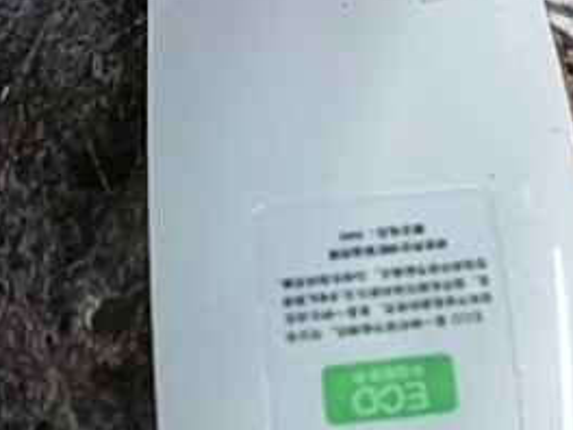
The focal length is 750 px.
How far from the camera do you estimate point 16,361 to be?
10.3cm

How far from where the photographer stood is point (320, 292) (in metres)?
0.085

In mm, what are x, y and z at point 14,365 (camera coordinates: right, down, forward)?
(-40, 21, 103)

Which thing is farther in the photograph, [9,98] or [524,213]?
[9,98]

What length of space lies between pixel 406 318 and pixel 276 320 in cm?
1.5

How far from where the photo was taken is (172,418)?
0.270 feet

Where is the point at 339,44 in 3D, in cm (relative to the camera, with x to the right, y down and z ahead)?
(0.7, -2.2, 9.5)

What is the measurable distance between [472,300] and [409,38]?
35mm

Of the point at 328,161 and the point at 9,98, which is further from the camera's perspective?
the point at 9,98

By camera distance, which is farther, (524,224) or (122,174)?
(122,174)

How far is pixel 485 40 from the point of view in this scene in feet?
0.311

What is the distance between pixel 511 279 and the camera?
8.5 cm

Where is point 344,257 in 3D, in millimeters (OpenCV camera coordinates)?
(7, 5, 86)

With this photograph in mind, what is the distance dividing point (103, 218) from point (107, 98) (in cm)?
1.9

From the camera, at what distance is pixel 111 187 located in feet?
0.360

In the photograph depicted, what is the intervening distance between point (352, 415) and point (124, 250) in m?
0.044

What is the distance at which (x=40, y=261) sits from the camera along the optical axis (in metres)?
0.107

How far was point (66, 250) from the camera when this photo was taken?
0.107 m

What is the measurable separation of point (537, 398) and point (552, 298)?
0.012 m

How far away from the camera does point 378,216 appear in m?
0.088
